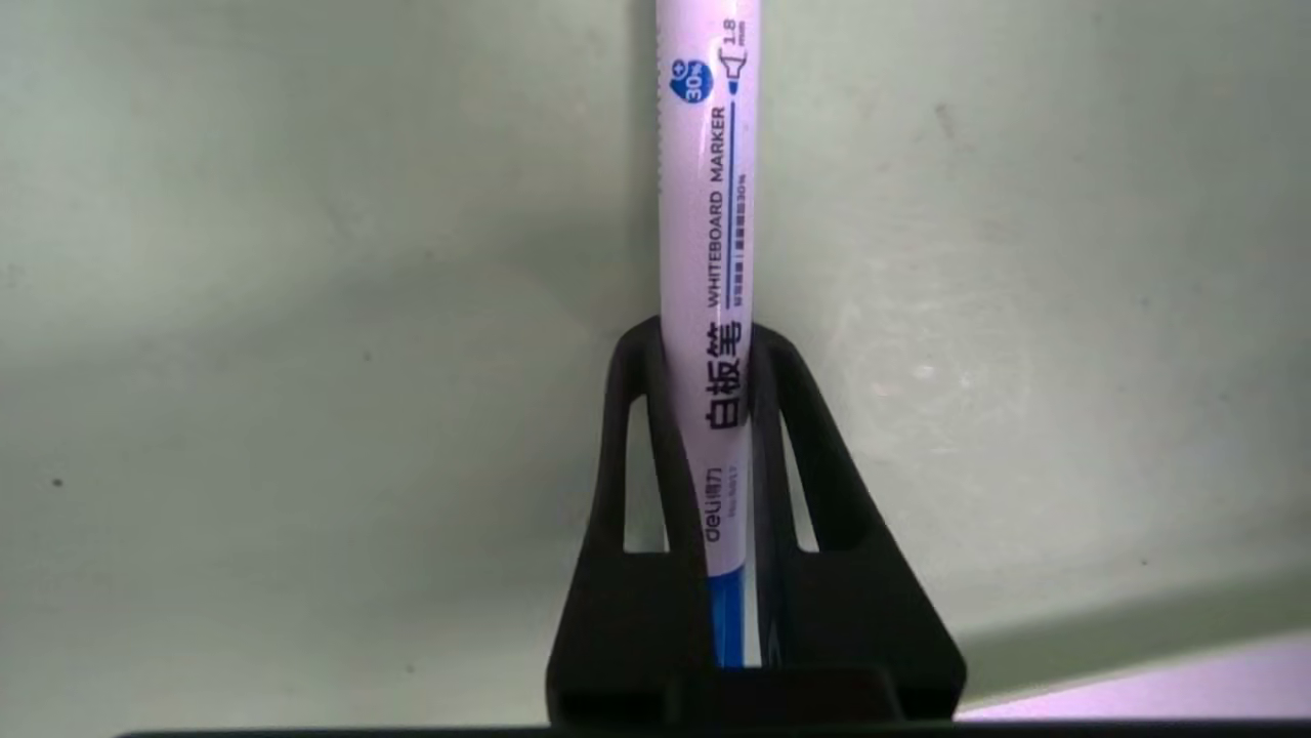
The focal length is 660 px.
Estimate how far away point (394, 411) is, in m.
0.123
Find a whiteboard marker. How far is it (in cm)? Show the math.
Location: (706, 236)
Edge pixels: (662, 334), (751, 333)
Size in pixels = sqrt((751 - 662)^2 + (334 - 333)^2) = 89 px
True size ≈ 1.4 cm
Depth = focal length * true size / size in pixels = 660 * 1.4 / 89 = 10.4 cm
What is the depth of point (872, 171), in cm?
11.3
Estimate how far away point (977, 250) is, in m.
0.117
